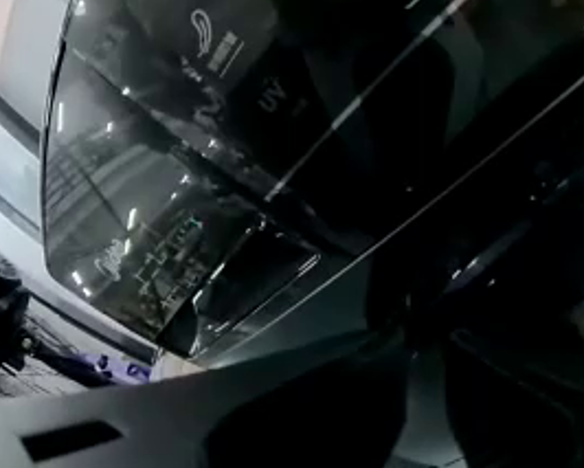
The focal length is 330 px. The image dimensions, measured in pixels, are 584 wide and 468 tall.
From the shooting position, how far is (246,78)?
3.63 inches

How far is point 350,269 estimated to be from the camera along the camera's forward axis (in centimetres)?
14.3

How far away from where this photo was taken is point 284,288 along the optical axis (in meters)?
0.166

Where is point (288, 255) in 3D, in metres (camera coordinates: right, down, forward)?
(-0.001, 0.009, 0.145)

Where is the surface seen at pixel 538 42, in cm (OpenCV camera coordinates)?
(7.0, -5.7, 6.9)

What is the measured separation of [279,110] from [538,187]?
0.092 m

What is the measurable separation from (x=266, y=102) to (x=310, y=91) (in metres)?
0.013

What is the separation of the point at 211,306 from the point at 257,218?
0.271 feet

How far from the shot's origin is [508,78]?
79mm

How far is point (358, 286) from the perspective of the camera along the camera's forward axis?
0.147m

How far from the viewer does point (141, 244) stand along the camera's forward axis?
16.7 centimetres

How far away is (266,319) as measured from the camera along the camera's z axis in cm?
18.4

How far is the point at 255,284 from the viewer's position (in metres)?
0.164

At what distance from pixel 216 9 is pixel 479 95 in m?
0.081

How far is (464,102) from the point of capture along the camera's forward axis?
0.087 meters

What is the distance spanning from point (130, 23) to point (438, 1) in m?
0.092

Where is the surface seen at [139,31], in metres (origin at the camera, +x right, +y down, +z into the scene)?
(-0.050, -0.056, 0.093)

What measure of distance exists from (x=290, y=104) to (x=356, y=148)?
29mm
